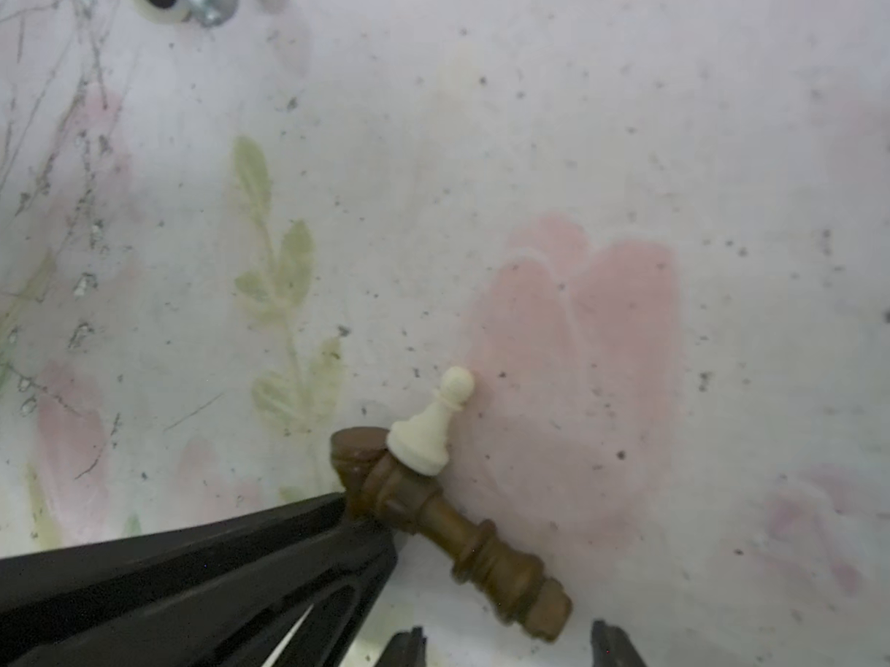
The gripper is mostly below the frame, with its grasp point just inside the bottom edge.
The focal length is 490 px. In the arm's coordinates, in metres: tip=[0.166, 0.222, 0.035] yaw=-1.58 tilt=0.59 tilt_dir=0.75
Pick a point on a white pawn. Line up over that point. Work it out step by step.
White pawn: pixel (417, 439)
Spot straight below the gripper: (530, 620)
Error right in the picture ≈ -0.029 m
Error up in the picture ≈ 0.036 m
Picture right, in the arm's axes = (cos(yaw), sin(yaw)) = (cos(-1.58), sin(-1.58)) = (-0.009, -1.000)
Picture up, in the arm's axes = (-sin(yaw), cos(yaw)) = (1.000, -0.009)
Move = error right × picture right + error up × picture up = -0.029 × (-0.009, -1.000) + 0.036 × (1.000, -0.009) = (0.036, 0.029) m
Target = tip + move = (0.166, 0.222) + (0.036, 0.029) = (0.202, 0.251) m
Length of the move = √(0.036² + 0.029²) = 0.046 m
Lined up to begin with (within 0.02 m)? 0.046 ≥ 0.02, so no
